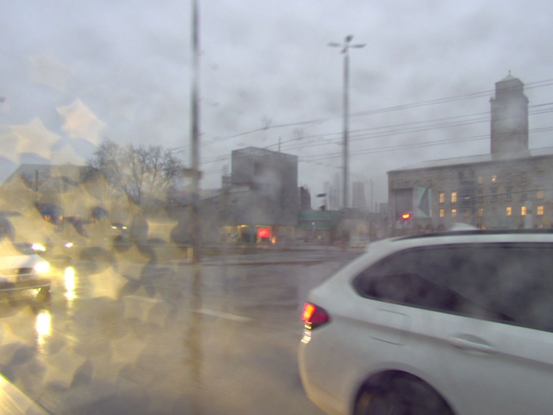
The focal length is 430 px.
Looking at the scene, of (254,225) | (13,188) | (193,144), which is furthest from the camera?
(254,225)

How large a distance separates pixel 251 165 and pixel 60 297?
51703 mm

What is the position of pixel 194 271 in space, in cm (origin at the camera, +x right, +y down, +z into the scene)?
(-360, 277, 1940)

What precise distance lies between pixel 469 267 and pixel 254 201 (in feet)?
194

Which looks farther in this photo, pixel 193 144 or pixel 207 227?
pixel 207 227

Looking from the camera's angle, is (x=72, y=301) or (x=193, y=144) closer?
(x=72, y=301)

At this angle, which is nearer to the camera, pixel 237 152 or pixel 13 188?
pixel 13 188

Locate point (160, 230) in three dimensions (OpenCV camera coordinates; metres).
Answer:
(-20.65, 4.13, 78.95)

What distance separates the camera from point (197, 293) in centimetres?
1924

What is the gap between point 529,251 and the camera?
2083 millimetres

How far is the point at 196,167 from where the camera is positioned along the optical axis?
19746mm

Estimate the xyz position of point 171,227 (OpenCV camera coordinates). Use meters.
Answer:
(-18.09, 3.48, 76.31)

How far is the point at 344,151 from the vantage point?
29585 millimetres

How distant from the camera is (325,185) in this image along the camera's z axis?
27651mm

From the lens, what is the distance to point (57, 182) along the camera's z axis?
30.4 m

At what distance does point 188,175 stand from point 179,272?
5252 millimetres

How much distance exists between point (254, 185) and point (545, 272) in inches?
2502

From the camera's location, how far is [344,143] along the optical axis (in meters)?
29.7

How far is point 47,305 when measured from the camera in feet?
31.2

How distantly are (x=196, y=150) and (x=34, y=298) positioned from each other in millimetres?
9882

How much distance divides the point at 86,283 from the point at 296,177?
55.1 meters

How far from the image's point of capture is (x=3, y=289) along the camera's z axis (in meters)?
11.3

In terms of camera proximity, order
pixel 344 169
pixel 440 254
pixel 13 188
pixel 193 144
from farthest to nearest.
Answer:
1. pixel 13 188
2. pixel 344 169
3. pixel 193 144
4. pixel 440 254
